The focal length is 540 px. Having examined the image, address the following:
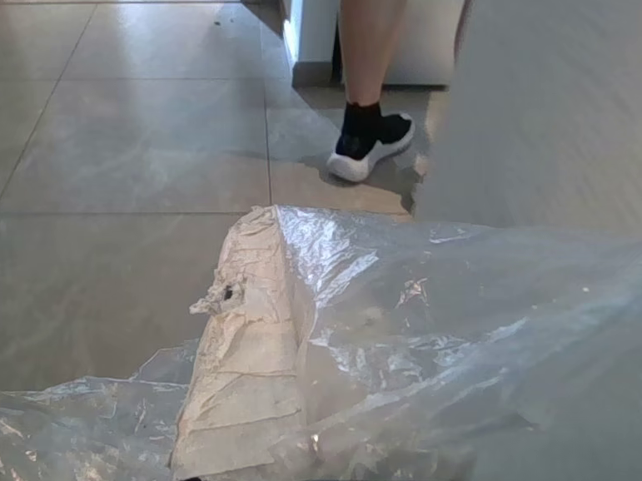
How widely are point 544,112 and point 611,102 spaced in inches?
1.79

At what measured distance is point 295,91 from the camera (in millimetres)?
1612

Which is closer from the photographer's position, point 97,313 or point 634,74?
point 634,74

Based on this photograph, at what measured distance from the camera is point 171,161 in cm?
130.1

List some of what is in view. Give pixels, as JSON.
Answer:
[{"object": "trash bag", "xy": [453, 348]}]

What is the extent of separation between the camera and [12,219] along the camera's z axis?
3.601ft

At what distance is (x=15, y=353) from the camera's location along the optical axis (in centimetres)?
85.9

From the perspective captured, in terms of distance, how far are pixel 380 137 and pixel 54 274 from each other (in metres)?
0.81

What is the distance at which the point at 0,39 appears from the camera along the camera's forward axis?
172.9 centimetres

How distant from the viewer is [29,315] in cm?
91.8

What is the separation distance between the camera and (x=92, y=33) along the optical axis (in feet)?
5.94

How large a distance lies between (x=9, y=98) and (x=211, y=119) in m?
0.60

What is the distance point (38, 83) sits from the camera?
60.28 inches

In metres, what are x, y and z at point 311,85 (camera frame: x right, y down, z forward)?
(-0.037, -0.464, 1.639)

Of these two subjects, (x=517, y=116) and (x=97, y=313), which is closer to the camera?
(x=517, y=116)

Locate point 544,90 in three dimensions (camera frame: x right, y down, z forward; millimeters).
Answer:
(89, -61, 236)

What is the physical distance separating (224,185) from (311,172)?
0.21m

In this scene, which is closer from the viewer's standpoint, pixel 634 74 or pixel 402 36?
pixel 634 74
